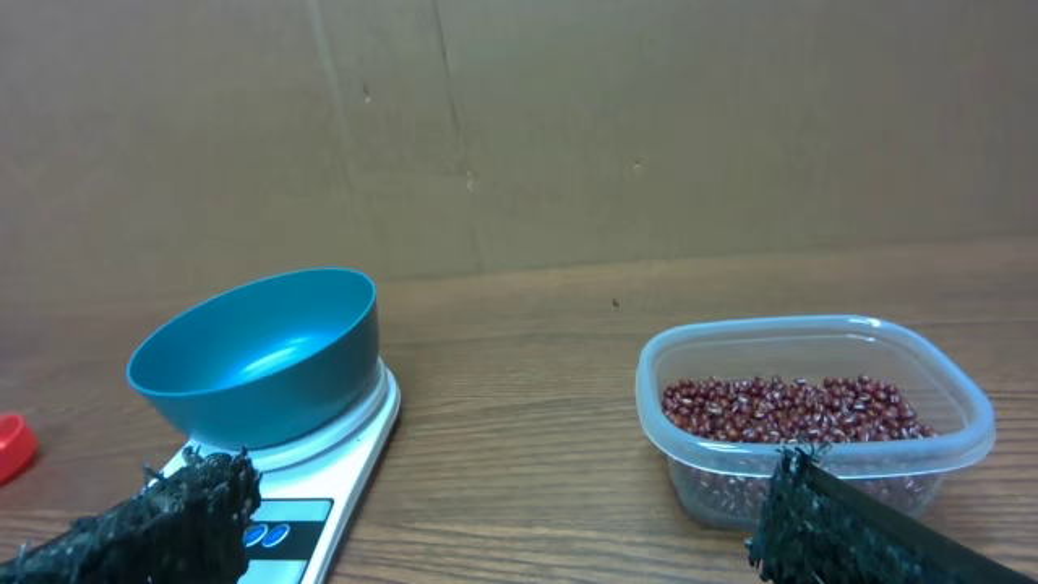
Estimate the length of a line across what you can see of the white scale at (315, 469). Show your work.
Actual size ≈ 7.4 cm
Opposite edges: (258, 449), (361, 494)
Size in pixels = √((361 − 258)² + (494 − 449)²) = 112 px
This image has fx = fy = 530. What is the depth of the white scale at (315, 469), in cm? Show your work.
Depth = focal length × actual size / size in pixels = 530 × 7.4 / 112 = 35.0 cm
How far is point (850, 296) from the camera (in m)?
0.47
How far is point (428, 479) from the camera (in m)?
0.35
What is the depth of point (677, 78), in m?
0.52
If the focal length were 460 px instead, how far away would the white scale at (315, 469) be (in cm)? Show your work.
Depth = focal length × actual size / size in pixels = 460 × 7.4 / 112 = 30.4 cm
